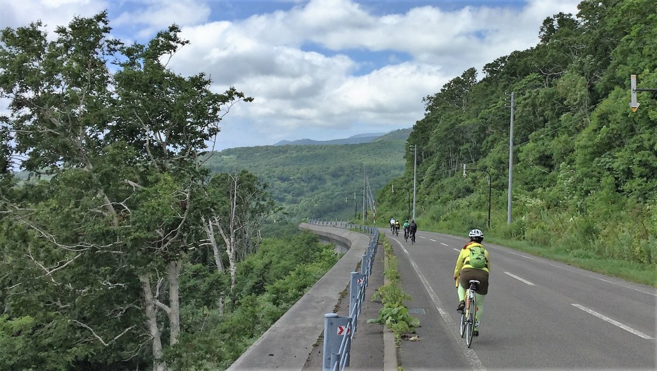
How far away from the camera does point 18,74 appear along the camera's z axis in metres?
19.5

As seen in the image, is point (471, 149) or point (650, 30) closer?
point (650, 30)

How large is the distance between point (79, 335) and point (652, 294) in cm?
2217

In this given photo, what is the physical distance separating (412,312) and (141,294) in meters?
17.6

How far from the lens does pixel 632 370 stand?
5996 millimetres

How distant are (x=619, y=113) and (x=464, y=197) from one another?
36.0 metres

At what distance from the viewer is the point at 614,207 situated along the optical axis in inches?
1100

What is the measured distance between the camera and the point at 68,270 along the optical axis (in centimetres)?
2133

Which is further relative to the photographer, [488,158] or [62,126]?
[488,158]

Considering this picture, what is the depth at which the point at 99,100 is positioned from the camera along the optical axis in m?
22.3

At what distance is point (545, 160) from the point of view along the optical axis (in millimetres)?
49562

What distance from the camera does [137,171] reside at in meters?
22.2

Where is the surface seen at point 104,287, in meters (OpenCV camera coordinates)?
(-9.77, 4.43, 21.17)

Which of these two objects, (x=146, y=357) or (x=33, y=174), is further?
(x=146, y=357)

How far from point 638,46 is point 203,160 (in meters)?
31.7

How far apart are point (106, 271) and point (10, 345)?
266 inches

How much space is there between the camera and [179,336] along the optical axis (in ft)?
70.5

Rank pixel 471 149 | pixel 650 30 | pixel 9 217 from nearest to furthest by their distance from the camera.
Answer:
pixel 9 217
pixel 650 30
pixel 471 149

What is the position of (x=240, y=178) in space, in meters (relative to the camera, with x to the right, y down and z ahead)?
(-8.68, -0.73, 48.12)

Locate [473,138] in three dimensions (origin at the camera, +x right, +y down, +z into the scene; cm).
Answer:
(2280, -733, 7656)

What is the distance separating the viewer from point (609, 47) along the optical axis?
4538 cm

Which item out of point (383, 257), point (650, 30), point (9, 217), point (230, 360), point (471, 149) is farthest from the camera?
point (471, 149)

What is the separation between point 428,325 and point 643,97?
2739 centimetres
